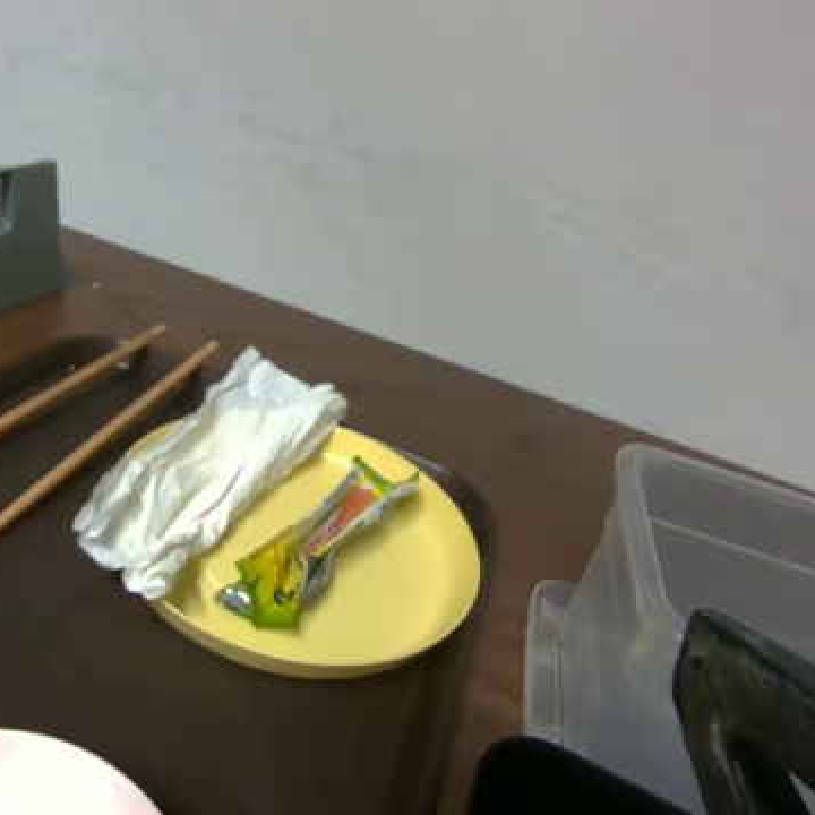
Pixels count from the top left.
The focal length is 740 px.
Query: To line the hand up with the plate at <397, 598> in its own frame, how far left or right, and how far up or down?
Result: right: 1.7 inches and down: 6.2 inches
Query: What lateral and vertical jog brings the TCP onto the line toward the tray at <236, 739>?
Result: left: 1.0 inches and down: 6.1 inches
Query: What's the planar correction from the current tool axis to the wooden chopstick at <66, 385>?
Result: left: 5.5 inches and down: 3.8 inches
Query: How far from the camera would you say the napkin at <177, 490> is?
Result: about 14.0 inches
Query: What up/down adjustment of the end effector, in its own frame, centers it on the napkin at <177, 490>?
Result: down: 4.5 inches
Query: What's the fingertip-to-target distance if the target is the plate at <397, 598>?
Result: about 10.4 inches
